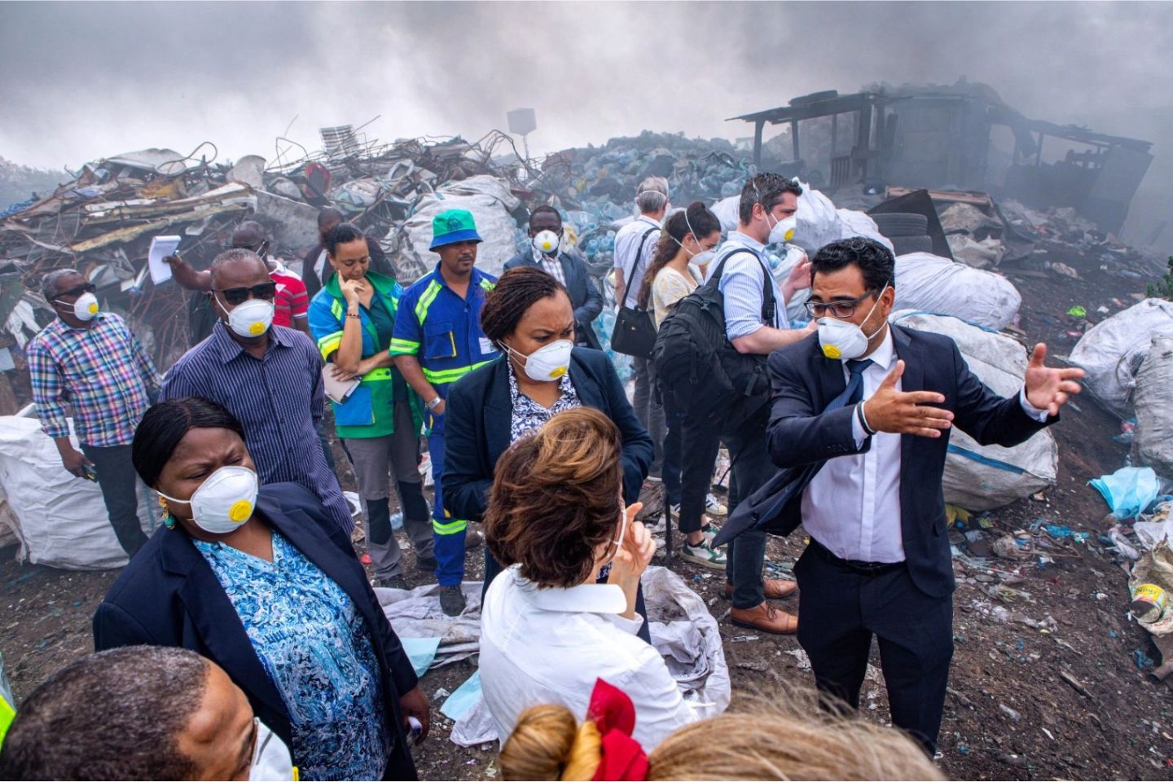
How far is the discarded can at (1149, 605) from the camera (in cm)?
358.4
